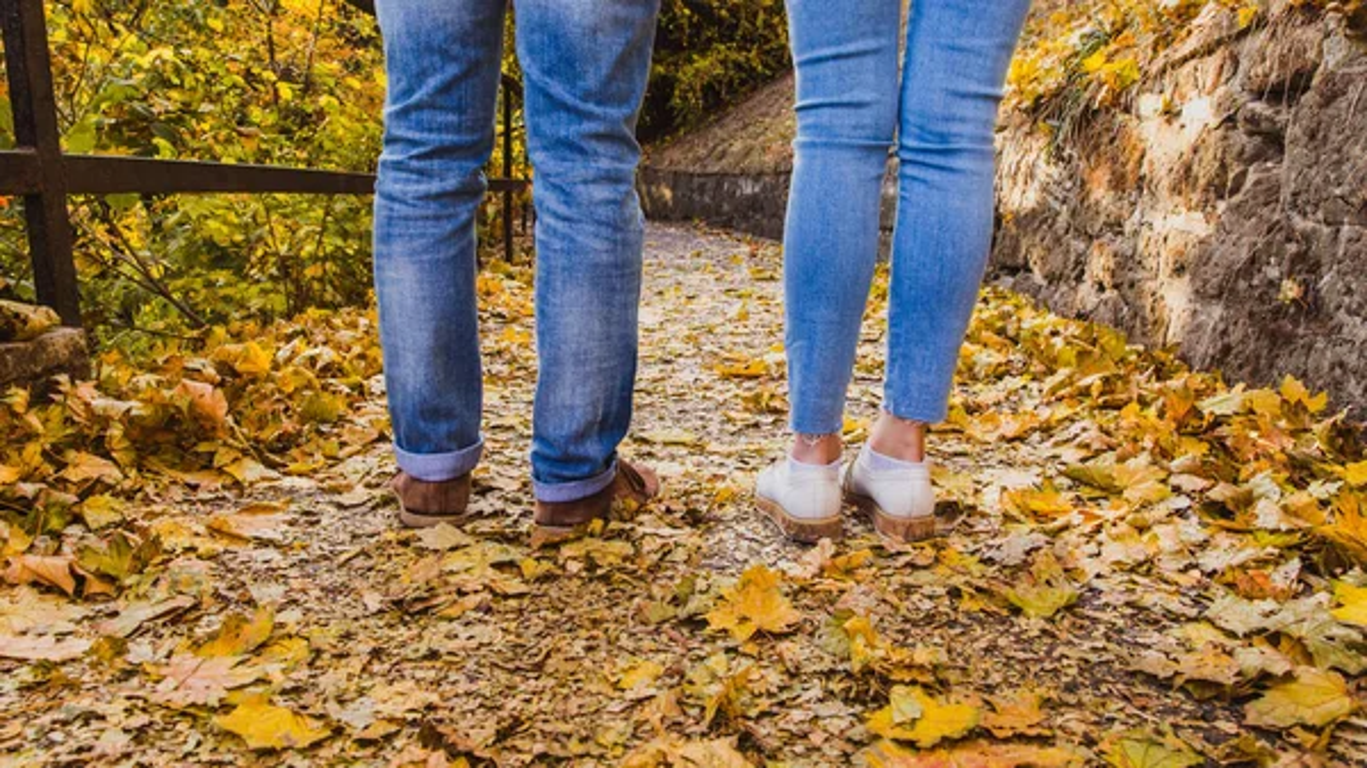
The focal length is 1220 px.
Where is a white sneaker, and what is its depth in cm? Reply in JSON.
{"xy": [803, 500], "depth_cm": 163.3}
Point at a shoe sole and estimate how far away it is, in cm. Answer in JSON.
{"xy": [800, 523], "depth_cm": 163.5}
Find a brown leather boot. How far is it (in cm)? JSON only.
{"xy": [602, 500], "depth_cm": 166.0}
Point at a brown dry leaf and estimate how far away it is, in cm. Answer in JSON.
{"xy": [201, 680], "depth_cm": 128.7}
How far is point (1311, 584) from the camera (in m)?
1.480
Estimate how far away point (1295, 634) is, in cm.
134.4
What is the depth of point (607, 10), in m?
1.435
